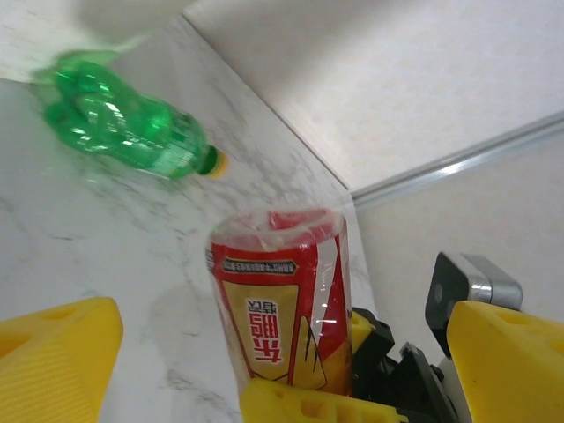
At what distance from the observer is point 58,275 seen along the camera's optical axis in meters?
0.219

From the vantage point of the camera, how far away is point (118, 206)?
0.276 m

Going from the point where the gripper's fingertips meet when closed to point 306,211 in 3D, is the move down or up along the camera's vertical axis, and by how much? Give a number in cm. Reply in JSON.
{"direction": "up", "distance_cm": 2.9}

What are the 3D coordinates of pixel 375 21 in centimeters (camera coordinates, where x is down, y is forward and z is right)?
(-27.5, 49.9, 13.9)

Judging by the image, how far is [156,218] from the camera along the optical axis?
1.000ft

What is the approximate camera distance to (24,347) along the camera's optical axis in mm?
68

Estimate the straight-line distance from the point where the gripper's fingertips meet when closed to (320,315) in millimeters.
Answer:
44

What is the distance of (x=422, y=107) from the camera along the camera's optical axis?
661mm

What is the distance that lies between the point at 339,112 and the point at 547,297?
517 millimetres

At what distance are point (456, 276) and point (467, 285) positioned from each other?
11 millimetres

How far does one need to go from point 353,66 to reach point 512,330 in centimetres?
56.1

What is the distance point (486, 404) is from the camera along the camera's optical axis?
0.079m

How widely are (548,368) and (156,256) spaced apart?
27.6cm

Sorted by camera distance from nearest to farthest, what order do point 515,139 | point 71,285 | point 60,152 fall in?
point 71,285, point 60,152, point 515,139

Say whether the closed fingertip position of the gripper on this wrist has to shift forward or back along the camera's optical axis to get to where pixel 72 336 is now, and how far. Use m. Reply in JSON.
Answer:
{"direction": "back", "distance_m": 0.020}

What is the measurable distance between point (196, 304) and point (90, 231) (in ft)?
0.372

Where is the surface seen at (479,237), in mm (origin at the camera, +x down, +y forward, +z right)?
(59, 738, 429)

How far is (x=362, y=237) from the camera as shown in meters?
0.895

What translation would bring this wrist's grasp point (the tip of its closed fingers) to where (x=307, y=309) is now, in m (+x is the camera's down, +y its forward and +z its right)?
(0.009, 0.037, 0.009)

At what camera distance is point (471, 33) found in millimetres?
527

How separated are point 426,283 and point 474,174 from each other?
280mm

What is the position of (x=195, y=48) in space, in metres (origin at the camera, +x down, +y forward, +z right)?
(-0.219, 0.463, -0.116)

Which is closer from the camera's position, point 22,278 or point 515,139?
point 22,278

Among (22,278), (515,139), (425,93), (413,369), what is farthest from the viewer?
(515,139)

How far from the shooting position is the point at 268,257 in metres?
0.128

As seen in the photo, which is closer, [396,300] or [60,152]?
[60,152]

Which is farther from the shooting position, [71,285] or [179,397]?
[179,397]
